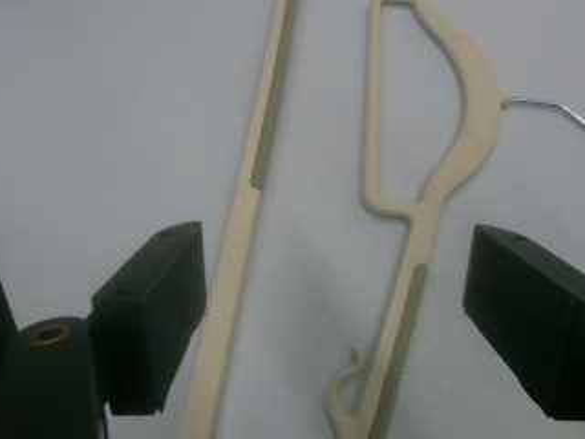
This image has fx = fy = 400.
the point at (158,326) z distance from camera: 73 millimetres
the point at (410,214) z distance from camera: 178 millimetres
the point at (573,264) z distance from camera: 170 millimetres
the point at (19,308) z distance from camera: 162 millimetres
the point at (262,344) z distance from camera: 155 millimetres
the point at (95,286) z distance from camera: 166 millimetres
